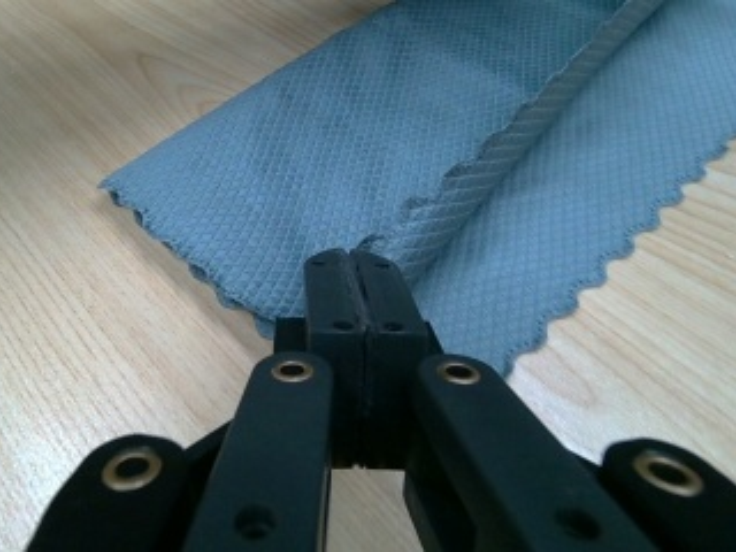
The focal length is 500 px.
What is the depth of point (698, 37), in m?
0.18
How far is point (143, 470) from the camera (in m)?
0.06
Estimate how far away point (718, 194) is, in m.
0.14
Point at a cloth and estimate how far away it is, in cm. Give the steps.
Pixel: (408, 148)
Edge pixels: (104, 186), (679, 186)
Span in the image = 679 - 104 = 575 px
True span ≈ 17.1 cm
Depth = focal length × true span / span in the image = 500 × 17.1 / 575 = 14.9 cm
